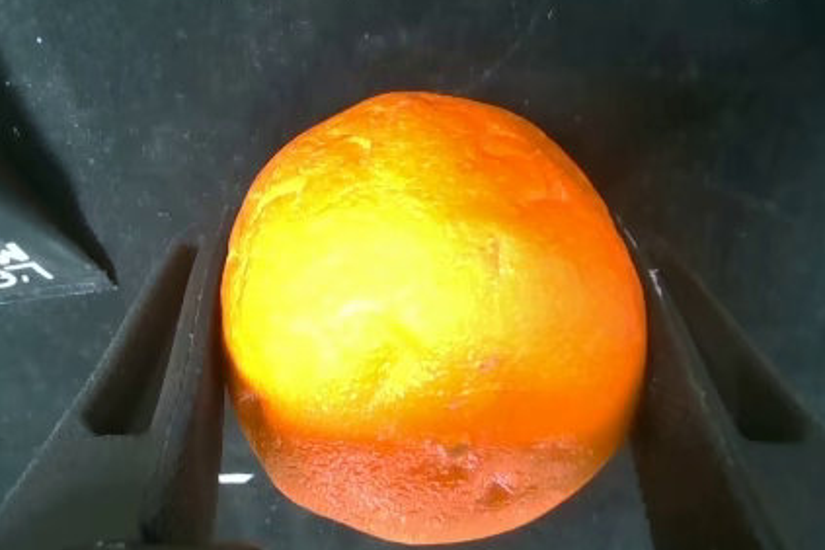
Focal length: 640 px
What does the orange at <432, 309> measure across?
Roughly 6 cm.

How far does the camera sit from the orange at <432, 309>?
It's roughly 8 cm from the lens.

